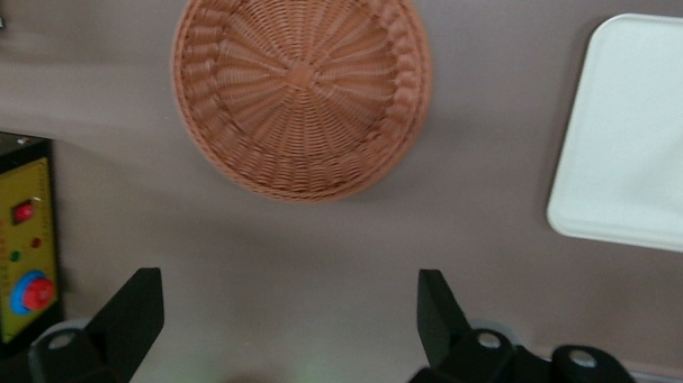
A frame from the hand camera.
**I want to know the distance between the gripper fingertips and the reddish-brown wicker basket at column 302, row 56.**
38.5 centimeters.

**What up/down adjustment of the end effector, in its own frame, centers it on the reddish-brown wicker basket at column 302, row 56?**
Up: 8.6 centimeters.

